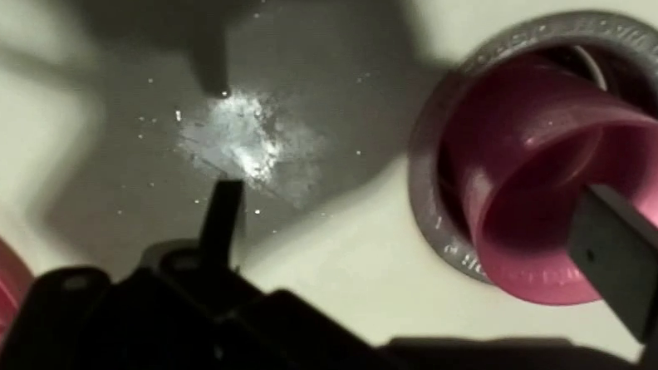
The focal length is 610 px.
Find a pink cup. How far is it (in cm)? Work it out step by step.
Location: (536, 180)
Opposite edges: (505, 291), (614, 96)
Apparent span = √((614 − 505)² + (291 − 96)²) = 223 px
Physical span ≈ 7.7 cm
Depth = focal length × physical span ÷ apparent span = 610 × 7.7 ÷ 223 = 21.1 cm
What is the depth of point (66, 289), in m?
0.104
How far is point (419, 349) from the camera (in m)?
0.096
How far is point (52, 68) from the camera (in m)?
0.195
